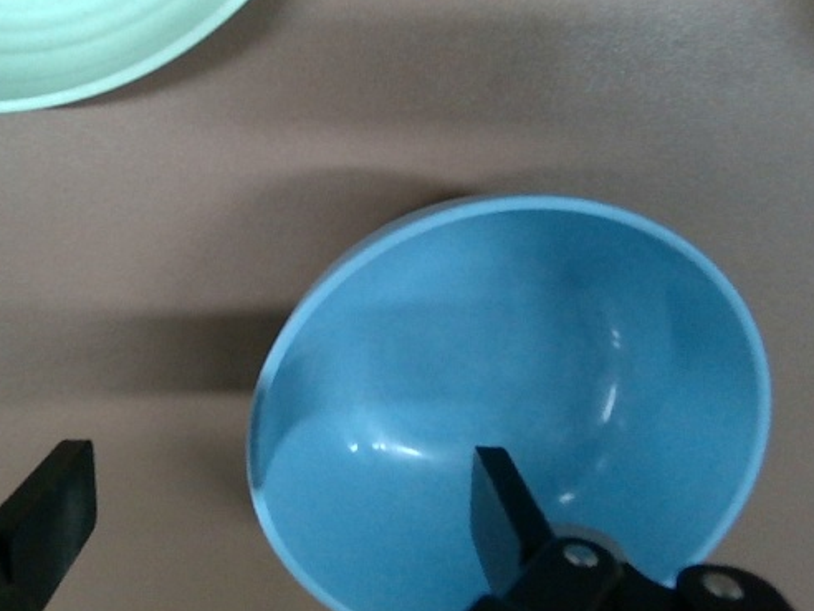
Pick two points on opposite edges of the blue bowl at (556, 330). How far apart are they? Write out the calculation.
True span ≈ 13.1 cm
Opposite edges: (249, 453), (763, 351)
Span in pixels = sqrt((763 - 249)^2 + (453 - 351)^2) = 524 px
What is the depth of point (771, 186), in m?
0.204
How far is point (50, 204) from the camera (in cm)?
19.3
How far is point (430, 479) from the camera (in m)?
0.209
